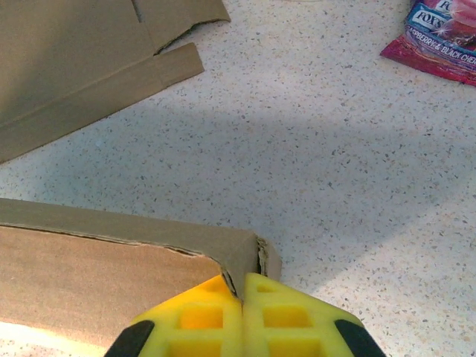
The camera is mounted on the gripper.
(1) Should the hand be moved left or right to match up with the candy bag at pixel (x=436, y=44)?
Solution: right
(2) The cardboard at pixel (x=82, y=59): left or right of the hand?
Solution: left
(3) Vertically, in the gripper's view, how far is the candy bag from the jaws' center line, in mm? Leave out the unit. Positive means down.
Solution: -68
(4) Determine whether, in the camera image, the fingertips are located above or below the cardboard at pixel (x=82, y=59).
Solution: below
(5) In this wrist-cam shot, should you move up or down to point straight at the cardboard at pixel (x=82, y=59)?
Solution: up
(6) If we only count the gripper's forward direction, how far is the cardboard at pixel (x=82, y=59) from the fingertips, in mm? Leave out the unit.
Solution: 314
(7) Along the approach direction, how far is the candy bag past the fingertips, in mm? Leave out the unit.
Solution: 217
